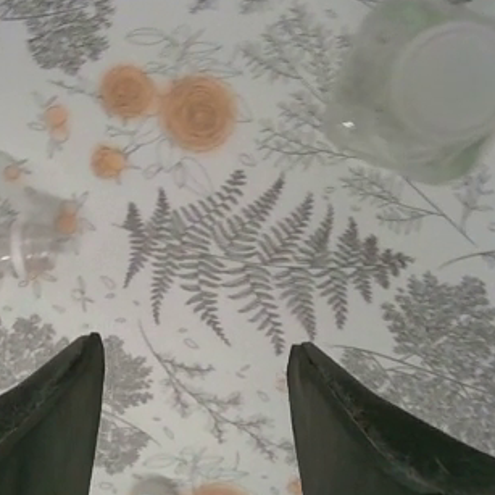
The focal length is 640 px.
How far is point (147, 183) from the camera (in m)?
0.352
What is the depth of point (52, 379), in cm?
11.4
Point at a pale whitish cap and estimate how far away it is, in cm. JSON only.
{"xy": [453, 74], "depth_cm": 16.9}
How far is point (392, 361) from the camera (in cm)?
35.1
